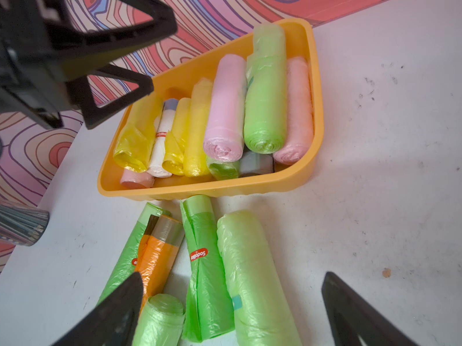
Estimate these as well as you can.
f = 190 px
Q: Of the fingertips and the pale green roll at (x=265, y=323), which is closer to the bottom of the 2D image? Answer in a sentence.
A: The pale green roll at (x=265, y=323) is closer to the bottom edge than the fingertips.
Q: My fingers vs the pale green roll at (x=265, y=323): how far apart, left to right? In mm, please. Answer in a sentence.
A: With respect to the gripper tips, the lateral displacement of the pale green roll at (x=265, y=323) is 28 mm right.
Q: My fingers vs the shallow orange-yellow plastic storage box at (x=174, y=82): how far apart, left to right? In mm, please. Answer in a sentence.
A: With respect to the gripper tips, the lateral displacement of the shallow orange-yellow plastic storage box at (x=174, y=82) is 120 mm left.
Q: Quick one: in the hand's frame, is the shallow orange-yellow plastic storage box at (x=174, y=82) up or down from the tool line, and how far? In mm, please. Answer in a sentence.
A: In the tool frame, the vertical correction needed to align with the shallow orange-yellow plastic storage box at (x=174, y=82) is 65 mm up.
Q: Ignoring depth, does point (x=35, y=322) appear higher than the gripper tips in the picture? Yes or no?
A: No.
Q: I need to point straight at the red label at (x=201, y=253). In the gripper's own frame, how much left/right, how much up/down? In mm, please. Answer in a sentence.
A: The sideways and vertical offset from the gripper's axis to the red label at (x=201, y=253) is 36 mm left and 90 mm down.
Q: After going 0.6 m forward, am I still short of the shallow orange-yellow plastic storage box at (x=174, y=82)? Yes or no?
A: No.
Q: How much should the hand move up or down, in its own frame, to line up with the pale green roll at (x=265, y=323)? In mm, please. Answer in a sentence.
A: The gripper's vertical error to the pale green roll at (x=265, y=323), expressed in its own frame, is 96 mm down.
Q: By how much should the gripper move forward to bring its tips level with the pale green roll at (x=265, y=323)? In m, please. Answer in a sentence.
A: Along the gripper's pointing direction, the pale green roll at (x=265, y=323) lies ahead of the fingertips by 0.033 m.
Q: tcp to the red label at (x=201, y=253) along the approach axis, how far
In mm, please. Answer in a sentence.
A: Ignoring sideways offset, the red label at (x=201, y=253) is ahead of the fingertips along the gripper's pointing direction by 100 mm.
